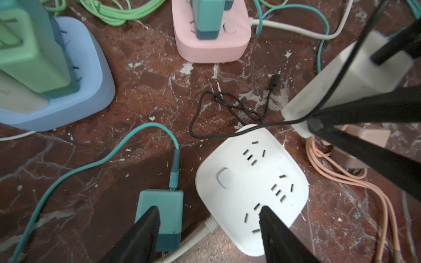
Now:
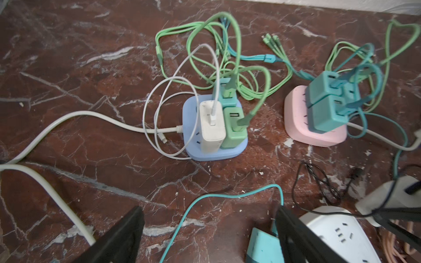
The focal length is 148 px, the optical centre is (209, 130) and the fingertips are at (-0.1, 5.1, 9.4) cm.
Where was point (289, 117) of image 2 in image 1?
[174, 31]
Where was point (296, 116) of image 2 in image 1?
[178, 26]
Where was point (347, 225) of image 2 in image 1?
[259, 142]
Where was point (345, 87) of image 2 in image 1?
out of view
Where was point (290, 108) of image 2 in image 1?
[172, 18]
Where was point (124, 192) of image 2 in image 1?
out of view
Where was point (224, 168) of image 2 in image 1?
[94, 128]
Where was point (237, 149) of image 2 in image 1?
[87, 91]
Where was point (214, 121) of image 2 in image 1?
out of view
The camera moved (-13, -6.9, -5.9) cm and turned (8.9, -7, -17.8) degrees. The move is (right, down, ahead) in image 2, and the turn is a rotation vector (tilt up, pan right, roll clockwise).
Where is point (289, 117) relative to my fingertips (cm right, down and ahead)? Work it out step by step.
In image 1: (174, 31)
Lens distortion: small
With the camera's turn undone = (174, 31) rotated by (-8.9, 7, 17.8) degrees = (220, 59)
Shift in x = 220 - 289 = -69 px
Pixels from centre = 220 - 209 = 11 px
Depth = (focal length * move right - pixels from centre * move ahead) / shift = (148 * (-13) - 11 * (-5.9)) / (-69) = (-1924 - (-64.9)) / (-69) = -1859.1 / (-69) = 26.9 cm
Right of the camera = (x - centre x) * depth / focal length = (289 - 209) * 26.9 / 148 = 14.5 cm
Down from the camera = (y - centre y) * depth / focal length = (117 - 130) * 26.9 / 148 = -2.4 cm
From the fingertips = (right, down, depth) - fingertips = (14.5, -2.4, 26.9) - (-0.1, 5.1, 9.4) = (14.6, -7.5, 17.5) cm
Between the fingers? no
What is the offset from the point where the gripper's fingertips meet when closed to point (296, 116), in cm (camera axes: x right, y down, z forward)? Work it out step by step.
In image 1: (178, 26)
Lens distortion: small
With the camera's turn undone = (178, 26) rotated by (-8.9, 7, 17.8) degrees = (225, 56)
Shift in x = 225 - 296 = -71 px
Pixels from centre = 225 - 209 = 16 px
Depth = (focal length * move right - pixels from centre * move ahead) / shift = (148 * (-13) - 16 * (-5.9)) / (-71) = (-1924 - (-94.4)) / (-71) = -1829.6 / (-71) = 25.8 cm
Right of the camera ~ 15.2 cm
Down from the camera ~ -2.2 cm
From the fingertips = (right, down, depth) - fingertips = (15.2, -2.2, 25.8) - (-0.1, 5.1, 9.4) = (15.3, -7.3, 16.4) cm
Between the fingers? no
